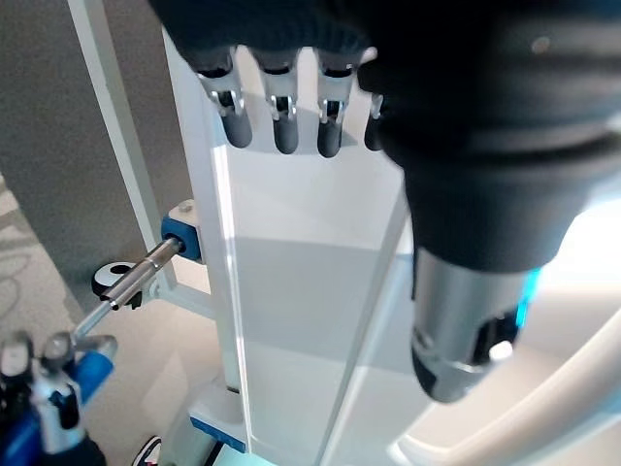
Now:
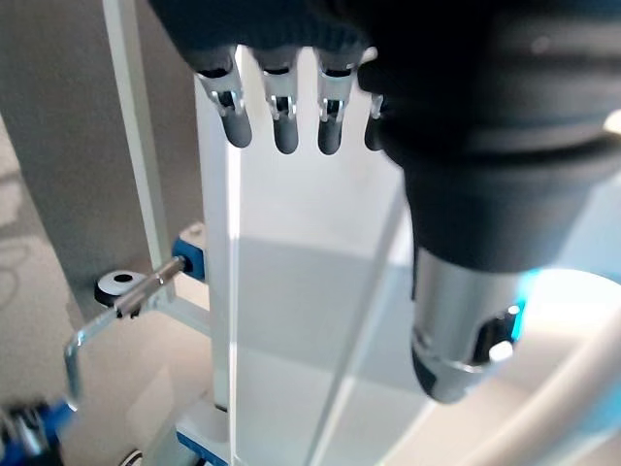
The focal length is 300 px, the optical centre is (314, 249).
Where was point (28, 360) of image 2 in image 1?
hidden
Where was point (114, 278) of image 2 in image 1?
[111, 269]
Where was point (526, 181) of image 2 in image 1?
on the gripper
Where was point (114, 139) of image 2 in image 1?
[91, 122]
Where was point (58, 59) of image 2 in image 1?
[21, 39]
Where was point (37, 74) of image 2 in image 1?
[0, 57]
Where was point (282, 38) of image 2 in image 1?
on the gripper
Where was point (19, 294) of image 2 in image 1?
[14, 294]
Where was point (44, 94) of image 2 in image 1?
[10, 79]
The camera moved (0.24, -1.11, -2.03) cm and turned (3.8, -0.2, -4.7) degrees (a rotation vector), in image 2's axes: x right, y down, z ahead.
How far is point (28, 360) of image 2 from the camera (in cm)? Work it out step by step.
Match in image 1: hidden, so can't triangulate
Estimated depth ≈ 56.6 cm
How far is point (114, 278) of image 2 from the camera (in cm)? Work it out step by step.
Match in image 1: (111, 269)
Lens distortion: small
Corrected for the turn = (111, 269) rotated by (-3.8, 0.2, 4.7) degrees = (110, 272)
Disparity in y = 272 - 278 = -6 px, too small to triangulate
Estimated depth ≈ 63.2 cm
